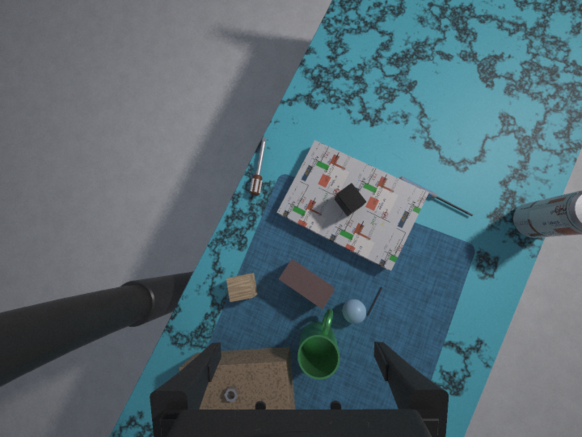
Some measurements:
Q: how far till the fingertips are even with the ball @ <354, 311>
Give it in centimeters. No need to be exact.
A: 28 centimeters or so.
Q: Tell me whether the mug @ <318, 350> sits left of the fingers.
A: No
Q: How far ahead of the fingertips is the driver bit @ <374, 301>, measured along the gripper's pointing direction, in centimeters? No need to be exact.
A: Around 32 centimeters forward.
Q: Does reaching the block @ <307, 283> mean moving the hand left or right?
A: Right, as far as I can tell.
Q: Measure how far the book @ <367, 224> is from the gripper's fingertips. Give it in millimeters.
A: It measures 363 millimeters.
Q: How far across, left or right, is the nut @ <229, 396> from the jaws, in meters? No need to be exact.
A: Close to 0.11 meters to the left.
